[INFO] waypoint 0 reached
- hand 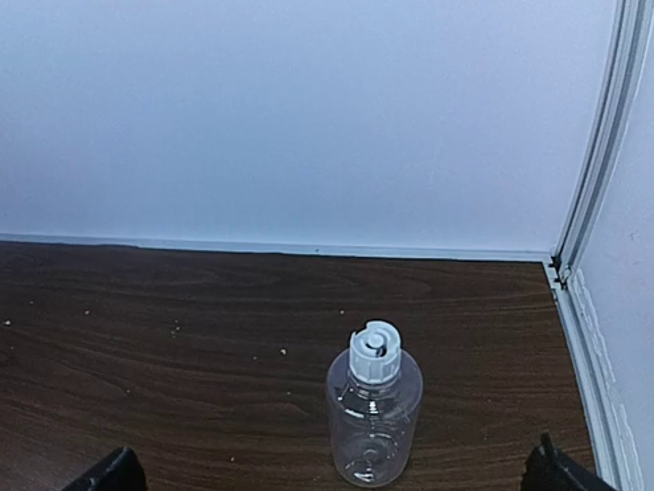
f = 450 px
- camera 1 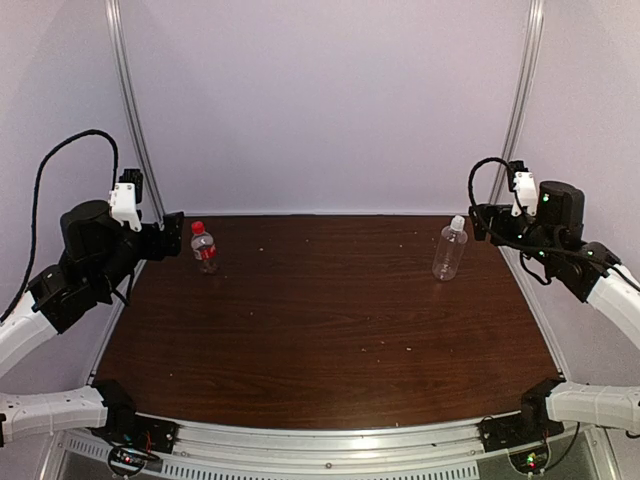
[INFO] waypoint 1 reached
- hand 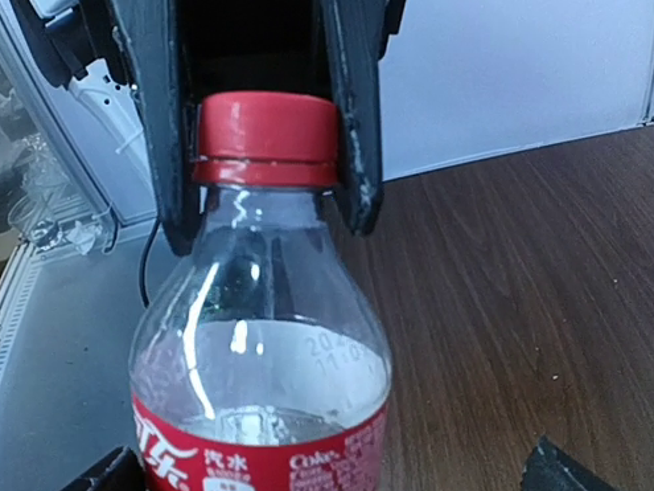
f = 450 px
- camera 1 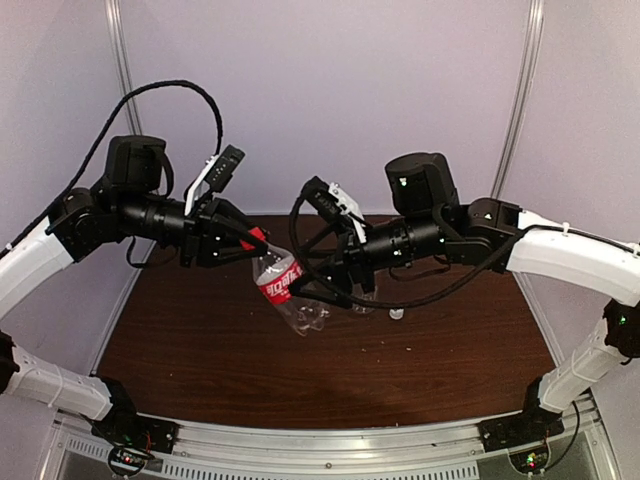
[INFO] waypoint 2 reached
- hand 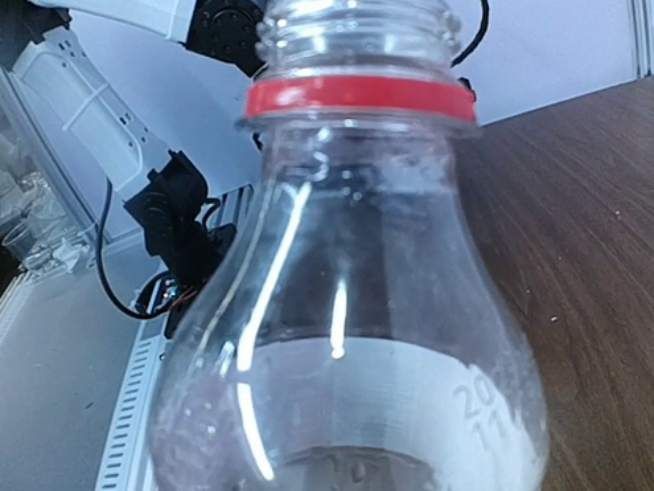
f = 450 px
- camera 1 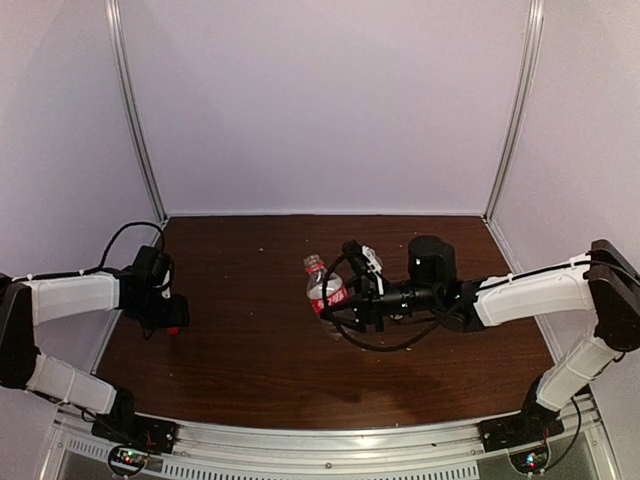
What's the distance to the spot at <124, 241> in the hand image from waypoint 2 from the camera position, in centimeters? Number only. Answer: 70.7
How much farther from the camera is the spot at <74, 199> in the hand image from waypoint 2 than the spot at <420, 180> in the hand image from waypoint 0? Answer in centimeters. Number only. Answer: 13.2
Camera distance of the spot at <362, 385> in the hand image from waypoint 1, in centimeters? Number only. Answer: 8.3
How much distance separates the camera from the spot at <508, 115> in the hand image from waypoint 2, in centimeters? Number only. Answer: 65.8
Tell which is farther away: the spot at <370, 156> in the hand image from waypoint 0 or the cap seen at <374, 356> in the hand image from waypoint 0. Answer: spot at <370, 156> in the hand image from waypoint 0
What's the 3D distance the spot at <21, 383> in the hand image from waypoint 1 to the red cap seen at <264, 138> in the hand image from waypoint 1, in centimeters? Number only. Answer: 67.7
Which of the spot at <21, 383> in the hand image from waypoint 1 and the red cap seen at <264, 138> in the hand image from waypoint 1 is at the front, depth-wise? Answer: red cap seen at <264, 138> in the hand image from waypoint 1
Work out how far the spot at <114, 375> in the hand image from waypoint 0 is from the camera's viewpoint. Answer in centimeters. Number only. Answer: 46.4
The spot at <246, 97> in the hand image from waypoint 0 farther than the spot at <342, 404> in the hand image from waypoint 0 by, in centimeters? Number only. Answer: 21.8
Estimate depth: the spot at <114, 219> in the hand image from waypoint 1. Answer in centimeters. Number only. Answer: 71.6
